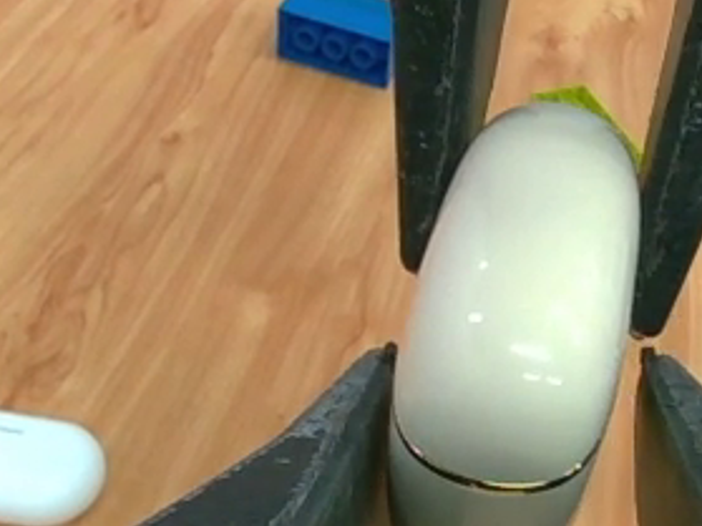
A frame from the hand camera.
- Looking at this photo, what's the depth of the point at column 91, row 391?
[1] 22 centimeters
[2] 45 centimeters
[3] 6 centimeters
[4] 11 centimeters
- 2
- Distance of the point at column 484, row 285 from the lens?
[1] 21 centimeters
[2] 10 centimeters
[3] 5 centimeters
- 2
- Between the point at column 484, row 285 and the point at column 449, row 132, what's the distance?
[1] 3 centimeters
[2] 5 centimeters
- 1
